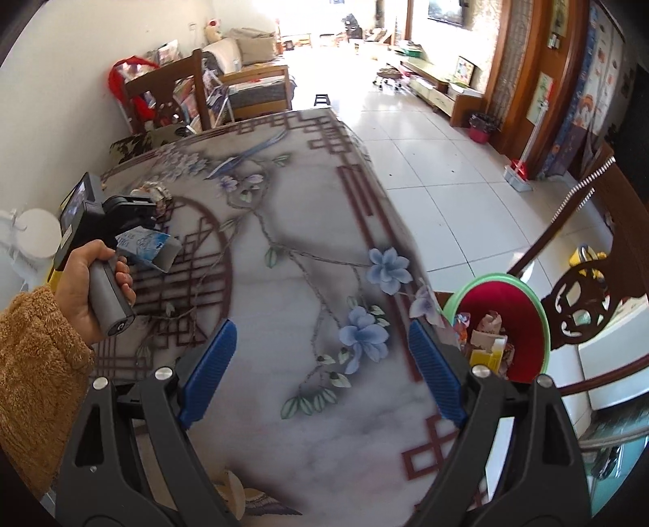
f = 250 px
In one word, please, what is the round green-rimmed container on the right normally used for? Rubbish
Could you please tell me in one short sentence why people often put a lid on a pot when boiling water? A lid keeps the heat in, so the water boils faster.
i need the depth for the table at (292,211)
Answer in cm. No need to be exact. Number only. 36
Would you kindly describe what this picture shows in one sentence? A hand-held gripper with blue pads is held over a flower-patterned table in a home, with an open bin beside it and a person in a fuzzy brown sleeve holding another handle on the left.
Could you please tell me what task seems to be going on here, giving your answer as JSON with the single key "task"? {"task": "clearing small items of rubbish from a table into a bin"}
